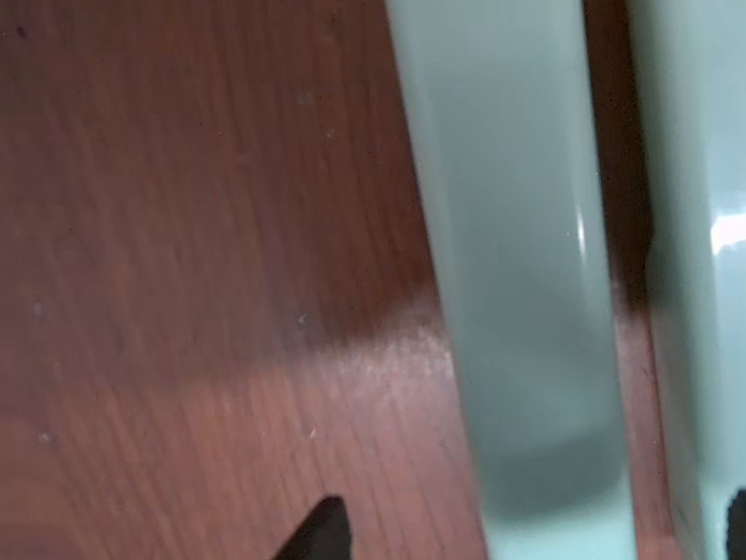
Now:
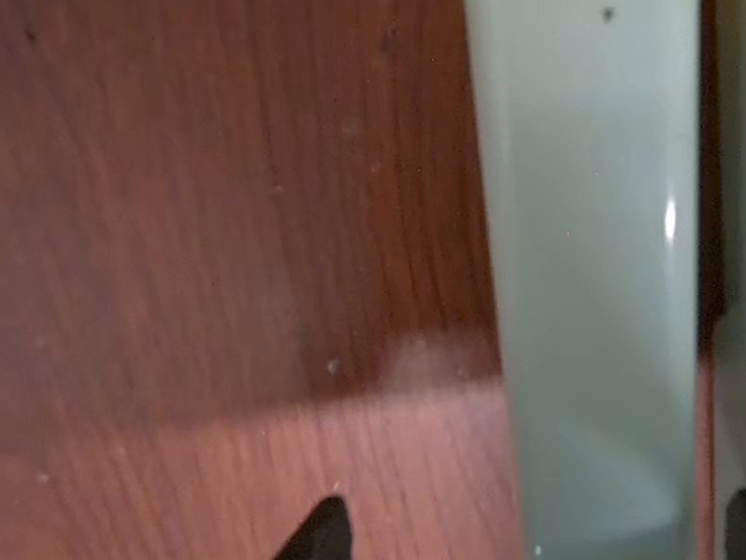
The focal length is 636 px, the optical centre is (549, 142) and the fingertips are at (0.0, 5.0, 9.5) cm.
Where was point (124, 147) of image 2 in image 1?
[106, 127]
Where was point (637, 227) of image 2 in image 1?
[541, 157]
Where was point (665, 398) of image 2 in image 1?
[582, 318]
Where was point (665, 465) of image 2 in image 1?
[589, 379]
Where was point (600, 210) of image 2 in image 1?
[507, 143]
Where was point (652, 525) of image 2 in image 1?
[583, 434]
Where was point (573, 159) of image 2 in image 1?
[479, 94]
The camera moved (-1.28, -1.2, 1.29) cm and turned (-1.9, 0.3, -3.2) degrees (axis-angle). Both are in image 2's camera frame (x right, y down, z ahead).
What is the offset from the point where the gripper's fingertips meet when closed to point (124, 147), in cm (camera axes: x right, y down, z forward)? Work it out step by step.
Match in image 1: (106, 127)
Lens distortion: small
Without the rotation = (106, 127) rotated by (1.9, -0.3, 3.2) degrees = (102, 81)
Parallax in y = 81 - 147 = -66 px
Pixels from centre = 81 - 142 = -61 px
Depth = (focal length * move down - pixels from centre * move ahead) / parallax = (636 * (-1.2) - (-61) * 1.29) / (-66) = (-763.2 - (-78.69)) / (-66) = -684.51 / (-66) = 10.4 cm
Right of the camera = (x - centre x) * depth / focal length = (124 - 549) * 10.4 / 636 = -6.9 cm
Down from the camera = (y - centre y) * depth / focal length = (147 - 142) * 10.4 / 636 = 0.1 cm
From the fingertips = (right, down, depth) - fingertips = (-6.9, 0.1, 10.4) - (0.0, 5.0, 9.5) = (-6.9, -4.9, 0.9) cm
Is that point where the fingertips would close? no
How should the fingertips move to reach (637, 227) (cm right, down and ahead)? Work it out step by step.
Match in image 1: (541, 157)
Lens distortion: small
Without the rotation = (541, 157) rotated by (1.9, -0.3, 3.2) degrees = (537, 135)
Parallax in x = 537 - 637 = -100 px
Pixels from centre = 537 - 549 = -12 px
Depth = (focal length * move right - pixels from centre * move ahead) / parallax = (636 * (-1.28) - (-12) * 1.29) / (-100) = (-814.08 - (-15.48)) / (-100) = -798.6 / (-100) = 8.0 cm
Right of the camera = (x - centre x) * depth / focal length = (637 - 549) * 8.0 / 636 = 1.1 cm
Down from the camera = (y - centre y) * depth / focal length = (227 - 142) * 8.0 / 636 = 1.1 cm
From the fingertips = (right, down, depth) - fingertips = (1.1, 1.1, 8.0) - (0.0, 5.0, 9.5) = (1.1, -3.9, -1.5) cm
Is that point where the fingertips would close? no
